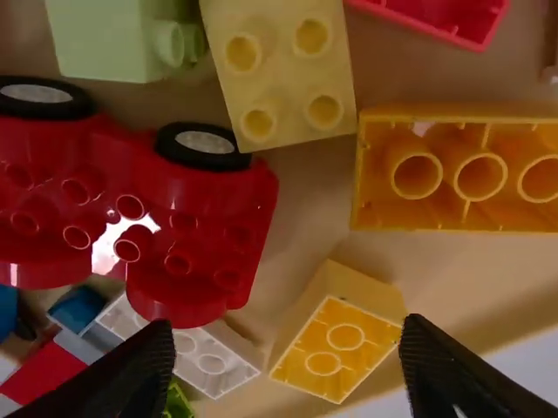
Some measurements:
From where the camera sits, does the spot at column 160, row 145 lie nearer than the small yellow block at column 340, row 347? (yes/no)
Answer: yes
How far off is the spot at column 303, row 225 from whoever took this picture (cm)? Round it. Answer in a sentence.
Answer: The spot at column 303, row 225 is at a depth of 13 cm.
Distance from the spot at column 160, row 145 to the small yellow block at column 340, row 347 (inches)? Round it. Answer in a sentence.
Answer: The vector from the small yellow block at column 340, row 347 to the spot at column 160, row 145 has a length of 4 in.
